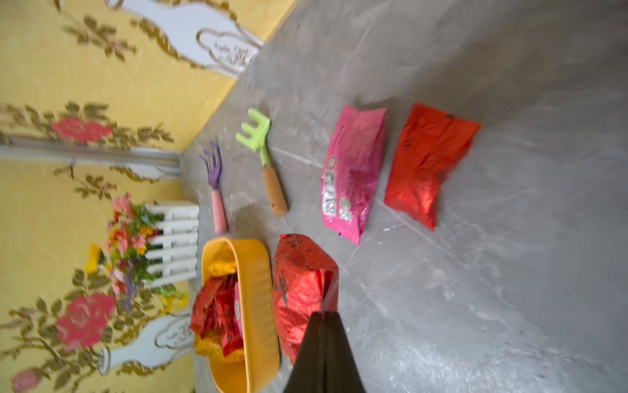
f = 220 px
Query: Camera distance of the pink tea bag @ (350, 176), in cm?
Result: The depth is 22.9 cm.
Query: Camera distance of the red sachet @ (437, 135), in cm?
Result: The depth is 17.8 cm.
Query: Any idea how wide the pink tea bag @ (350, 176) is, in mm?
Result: Somewhere near 61 mm.
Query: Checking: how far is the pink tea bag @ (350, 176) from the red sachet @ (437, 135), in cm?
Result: It's about 8.5 cm.
